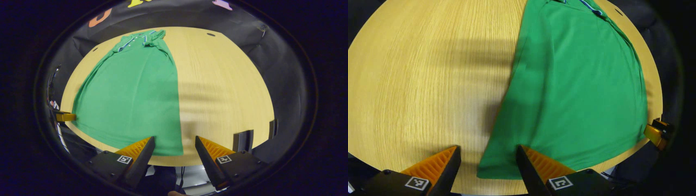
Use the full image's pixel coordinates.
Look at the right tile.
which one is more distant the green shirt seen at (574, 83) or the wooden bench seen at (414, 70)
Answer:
The green shirt, it's more distant.
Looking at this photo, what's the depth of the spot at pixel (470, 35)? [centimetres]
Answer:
Maybe 15.1 centimetres.
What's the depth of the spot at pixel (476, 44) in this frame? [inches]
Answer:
Depth: 5.9 inches.
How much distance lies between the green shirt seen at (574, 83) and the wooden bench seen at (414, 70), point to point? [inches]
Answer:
That's roughly 8.5 inches.
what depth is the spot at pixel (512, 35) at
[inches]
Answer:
Roughly 6.6 inches from the viewpoint.
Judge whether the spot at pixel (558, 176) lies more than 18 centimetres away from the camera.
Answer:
Nope.
